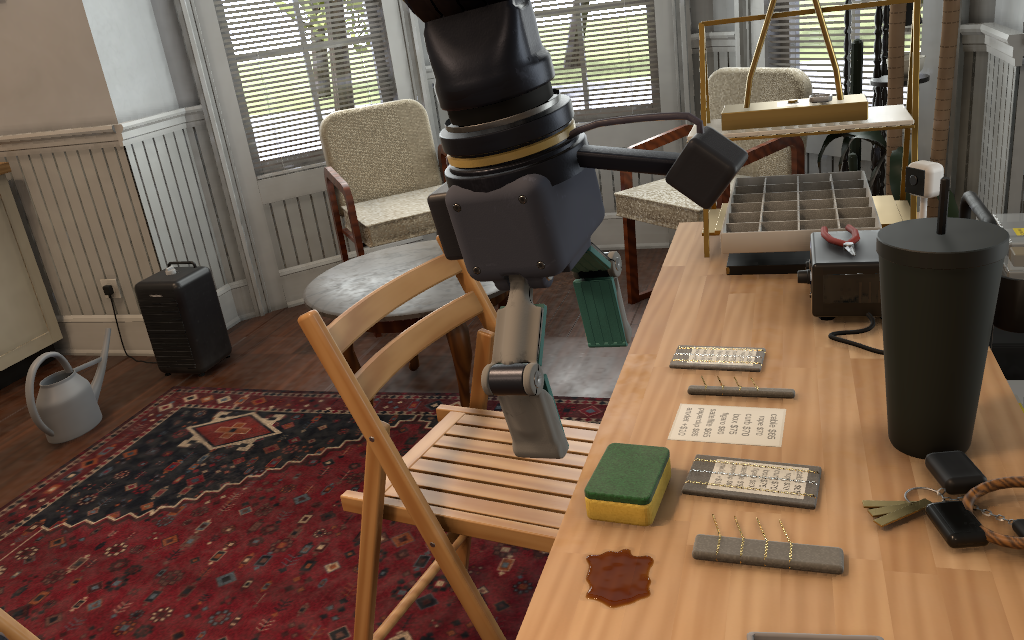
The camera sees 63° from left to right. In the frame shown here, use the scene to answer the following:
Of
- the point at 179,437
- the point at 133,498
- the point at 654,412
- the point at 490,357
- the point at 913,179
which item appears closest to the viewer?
the point at 654,412

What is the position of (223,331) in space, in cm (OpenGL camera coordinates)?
(-115.3, -4.6, -336.0)

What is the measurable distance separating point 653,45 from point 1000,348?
2526 millimetres

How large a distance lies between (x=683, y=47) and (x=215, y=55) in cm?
198.0

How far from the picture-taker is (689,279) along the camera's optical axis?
4.567 ft

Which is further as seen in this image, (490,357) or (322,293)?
(322,293)

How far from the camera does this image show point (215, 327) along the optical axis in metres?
3.314

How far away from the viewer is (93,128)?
3.183m

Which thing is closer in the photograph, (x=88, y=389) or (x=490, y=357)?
(x=490, y=357)

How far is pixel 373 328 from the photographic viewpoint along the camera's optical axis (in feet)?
8.057

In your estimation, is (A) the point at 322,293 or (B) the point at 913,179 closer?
(B) the point at 913,179

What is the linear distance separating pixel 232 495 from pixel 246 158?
1.780m

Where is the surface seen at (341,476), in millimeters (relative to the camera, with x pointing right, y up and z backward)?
(-491, -451, -2421)

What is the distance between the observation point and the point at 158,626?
6.262 ft

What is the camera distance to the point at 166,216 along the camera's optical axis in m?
3.412

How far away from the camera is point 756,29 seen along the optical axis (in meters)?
3.372

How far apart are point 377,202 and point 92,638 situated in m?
2.094

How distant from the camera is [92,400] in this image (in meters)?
2.961

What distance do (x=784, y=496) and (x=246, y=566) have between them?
163.5cm

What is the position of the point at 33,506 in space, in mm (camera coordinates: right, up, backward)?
(-1417, -552, -2489)

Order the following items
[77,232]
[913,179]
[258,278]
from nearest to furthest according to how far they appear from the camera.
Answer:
[913,179], [77,232], [258,278]

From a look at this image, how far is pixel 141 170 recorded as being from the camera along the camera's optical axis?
3.283 meters

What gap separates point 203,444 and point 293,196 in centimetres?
144.6
